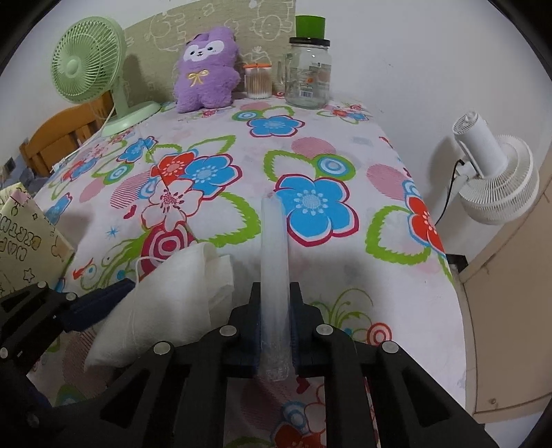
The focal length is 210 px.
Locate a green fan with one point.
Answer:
[88,65]

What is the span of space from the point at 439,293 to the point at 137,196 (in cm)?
29.0

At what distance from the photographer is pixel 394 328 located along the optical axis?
4.28 inches

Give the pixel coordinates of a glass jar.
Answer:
(309, 72)

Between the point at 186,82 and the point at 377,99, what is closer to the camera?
the point at 186,82

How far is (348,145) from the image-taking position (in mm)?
245

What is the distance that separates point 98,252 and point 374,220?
248mm

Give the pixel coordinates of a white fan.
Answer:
(497, 176)

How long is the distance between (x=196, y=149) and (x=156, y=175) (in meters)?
0.063

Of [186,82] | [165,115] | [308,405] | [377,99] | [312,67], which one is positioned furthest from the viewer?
[377,99]

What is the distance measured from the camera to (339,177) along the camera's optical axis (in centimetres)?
20.0

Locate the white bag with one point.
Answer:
(162,303)

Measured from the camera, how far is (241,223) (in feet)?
0.533

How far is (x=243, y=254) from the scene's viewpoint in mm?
145

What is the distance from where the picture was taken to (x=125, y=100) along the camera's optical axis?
346 mm

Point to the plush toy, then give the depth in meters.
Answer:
[207,72], 0.302 meters

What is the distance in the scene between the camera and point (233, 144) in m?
0.244

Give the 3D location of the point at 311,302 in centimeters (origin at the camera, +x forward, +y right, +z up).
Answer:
(12.4, 2.3, -4.0)

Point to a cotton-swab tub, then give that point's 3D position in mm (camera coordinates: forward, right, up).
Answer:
(257, 81), at (350, -34, 316)

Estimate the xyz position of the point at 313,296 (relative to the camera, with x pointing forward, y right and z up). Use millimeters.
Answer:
(126, 24, -37)

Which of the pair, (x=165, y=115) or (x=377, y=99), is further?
(x=377, y=99)

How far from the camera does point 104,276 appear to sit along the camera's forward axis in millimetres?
131

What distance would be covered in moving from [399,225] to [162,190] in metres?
0.227
